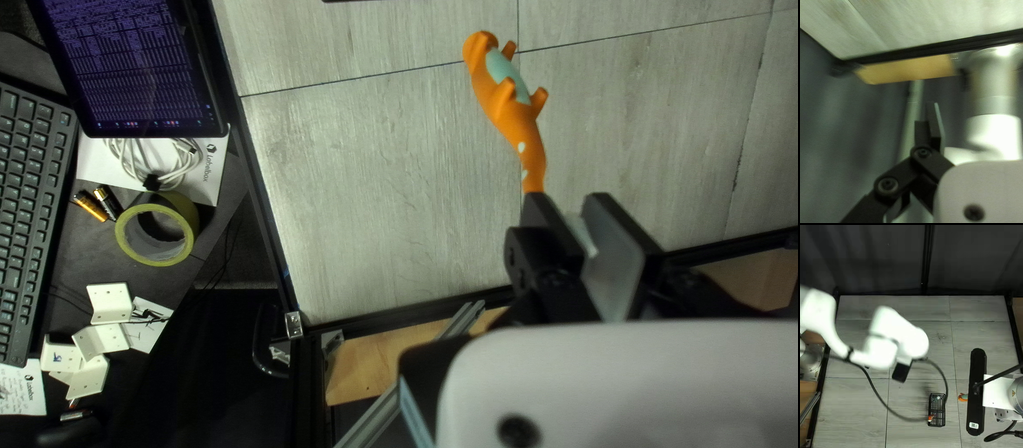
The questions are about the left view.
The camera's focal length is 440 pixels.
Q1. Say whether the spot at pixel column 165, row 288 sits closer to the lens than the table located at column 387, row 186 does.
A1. No.

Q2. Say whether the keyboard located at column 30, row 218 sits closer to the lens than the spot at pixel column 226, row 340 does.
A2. Yes.

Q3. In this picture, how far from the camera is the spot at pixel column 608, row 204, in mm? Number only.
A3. 144

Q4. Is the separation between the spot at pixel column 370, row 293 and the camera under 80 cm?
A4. Yes.

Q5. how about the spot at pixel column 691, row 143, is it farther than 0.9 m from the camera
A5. No.

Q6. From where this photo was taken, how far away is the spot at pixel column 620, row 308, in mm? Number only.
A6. 130

